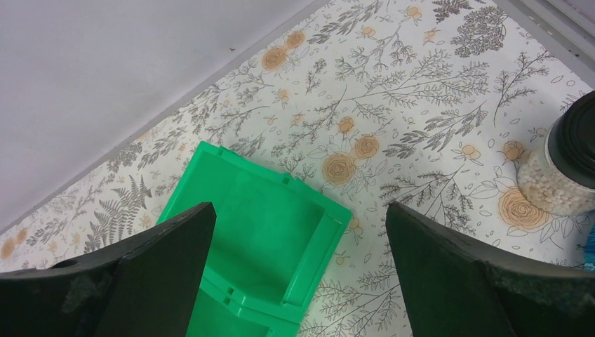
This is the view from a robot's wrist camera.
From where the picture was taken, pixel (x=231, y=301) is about 272 millimetres away.
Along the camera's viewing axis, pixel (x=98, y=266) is 71 millimetres out.
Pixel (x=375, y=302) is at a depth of 299 millimetres.
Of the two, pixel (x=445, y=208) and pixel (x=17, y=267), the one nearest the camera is pixel (x=445, y=208).
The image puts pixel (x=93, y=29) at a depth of 372 millimetres.
